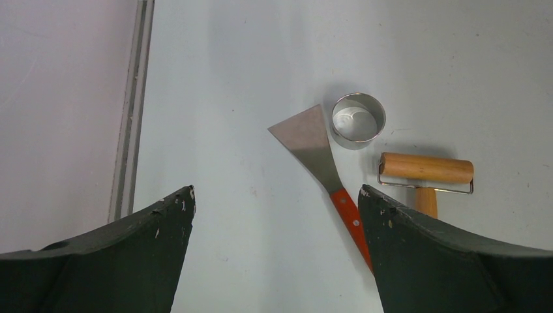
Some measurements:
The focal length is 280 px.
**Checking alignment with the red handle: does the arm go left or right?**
right

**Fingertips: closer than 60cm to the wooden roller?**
yes

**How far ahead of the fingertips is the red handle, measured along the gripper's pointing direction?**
about 10.3cm

